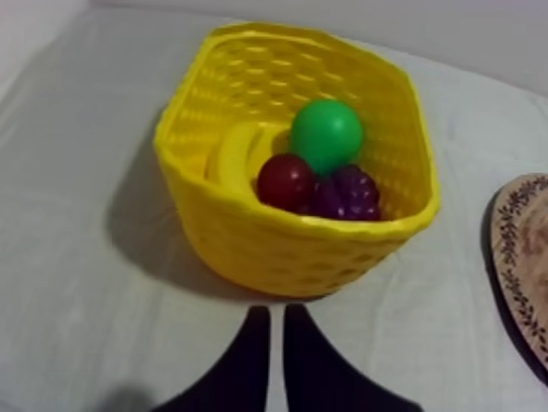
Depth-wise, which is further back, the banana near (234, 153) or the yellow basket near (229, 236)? the banana
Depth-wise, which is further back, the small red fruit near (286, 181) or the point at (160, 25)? the point at (160, 25)
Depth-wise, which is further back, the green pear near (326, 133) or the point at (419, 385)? the green pear near (326, 133)
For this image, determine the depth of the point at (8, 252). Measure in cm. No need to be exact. around 30 cm
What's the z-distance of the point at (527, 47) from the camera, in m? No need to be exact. around 0.55 m
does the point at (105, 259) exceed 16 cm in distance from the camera yes
